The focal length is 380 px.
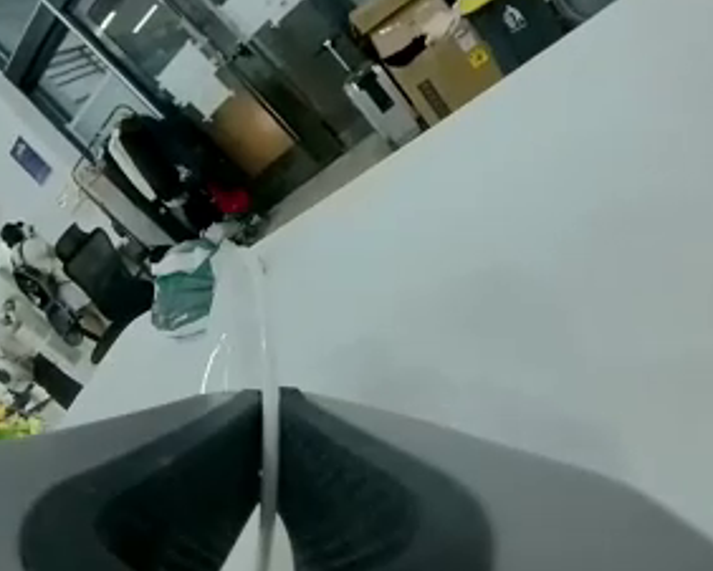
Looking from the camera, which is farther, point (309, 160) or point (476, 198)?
point (309, 160)

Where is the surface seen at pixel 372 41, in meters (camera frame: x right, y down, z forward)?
(0.146, -1.415, 1.969)

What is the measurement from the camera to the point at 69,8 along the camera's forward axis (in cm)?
195.0

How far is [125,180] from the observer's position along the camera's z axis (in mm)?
2492

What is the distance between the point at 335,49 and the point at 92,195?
2435 millimetres

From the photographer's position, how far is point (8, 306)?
2.928 metres

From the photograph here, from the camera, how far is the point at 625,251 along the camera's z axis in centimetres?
17.7

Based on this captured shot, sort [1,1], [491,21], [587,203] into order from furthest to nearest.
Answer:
[1,1]
[491,21]
[587,203]

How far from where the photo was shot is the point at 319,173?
3.043 metres

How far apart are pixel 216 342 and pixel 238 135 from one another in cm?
282.0

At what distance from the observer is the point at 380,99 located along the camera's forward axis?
192.4 cm

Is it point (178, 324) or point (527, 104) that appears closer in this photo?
point (527, 104)

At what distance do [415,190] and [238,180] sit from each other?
9.455ft

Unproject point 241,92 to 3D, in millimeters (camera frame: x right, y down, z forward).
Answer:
(-852, -1470, 2562)

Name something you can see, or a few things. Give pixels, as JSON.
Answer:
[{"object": "held plate", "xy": [271, 450]}]

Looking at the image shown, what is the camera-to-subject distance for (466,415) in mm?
183

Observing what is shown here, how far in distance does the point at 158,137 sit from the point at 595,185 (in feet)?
9.323

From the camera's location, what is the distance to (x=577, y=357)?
0.541ft
